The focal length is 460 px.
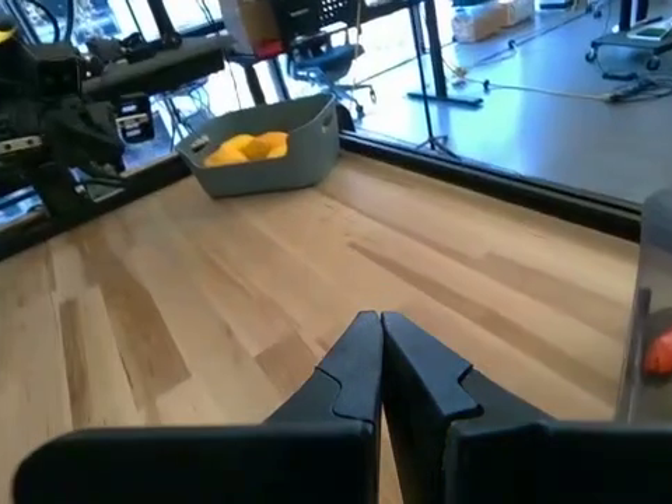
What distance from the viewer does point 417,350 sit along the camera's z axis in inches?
3.22

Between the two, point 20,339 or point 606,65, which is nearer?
point 20,339

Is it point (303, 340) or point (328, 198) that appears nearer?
point (303, 340)

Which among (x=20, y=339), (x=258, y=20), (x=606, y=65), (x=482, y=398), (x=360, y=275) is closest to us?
(x=482, y=398)

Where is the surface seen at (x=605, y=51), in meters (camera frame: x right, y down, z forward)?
(2.063, -1.537, 3.396)

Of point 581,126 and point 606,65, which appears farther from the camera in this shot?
point 606,65

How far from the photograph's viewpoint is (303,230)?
0.488 m

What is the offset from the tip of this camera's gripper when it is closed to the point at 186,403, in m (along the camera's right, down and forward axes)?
(-0.117, 0.088, 0.209)

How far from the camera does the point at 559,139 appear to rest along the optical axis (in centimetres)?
244.8

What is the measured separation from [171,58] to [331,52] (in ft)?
9.303

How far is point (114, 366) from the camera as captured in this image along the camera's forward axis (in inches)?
14.72

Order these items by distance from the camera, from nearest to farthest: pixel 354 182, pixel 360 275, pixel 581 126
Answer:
pixel 360 275, pixel 354 182, pixel 581 126

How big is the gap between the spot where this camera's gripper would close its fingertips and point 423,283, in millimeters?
261

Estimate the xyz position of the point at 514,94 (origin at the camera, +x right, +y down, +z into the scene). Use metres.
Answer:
(1.276, -1.124, 3.199)

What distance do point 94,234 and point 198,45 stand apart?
59.3cm

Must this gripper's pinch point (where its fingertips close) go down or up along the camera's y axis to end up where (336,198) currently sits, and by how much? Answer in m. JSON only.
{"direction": "up", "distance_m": 0.082}

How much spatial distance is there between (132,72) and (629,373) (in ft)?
3.354

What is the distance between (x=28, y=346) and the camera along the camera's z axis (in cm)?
43.2

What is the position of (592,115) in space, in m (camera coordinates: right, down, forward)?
(1.492, -0.792, 2.584)

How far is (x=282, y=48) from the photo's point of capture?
2.349 metres

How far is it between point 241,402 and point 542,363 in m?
0.195

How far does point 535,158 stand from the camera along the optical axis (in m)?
2.337

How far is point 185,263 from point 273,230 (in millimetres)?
101

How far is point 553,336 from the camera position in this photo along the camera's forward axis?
0.285 meters

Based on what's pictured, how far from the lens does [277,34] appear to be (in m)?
2.335

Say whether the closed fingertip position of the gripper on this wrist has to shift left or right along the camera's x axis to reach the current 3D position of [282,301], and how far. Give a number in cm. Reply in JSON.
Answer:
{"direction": "left", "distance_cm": 5.9}

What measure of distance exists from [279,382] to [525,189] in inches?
10.96
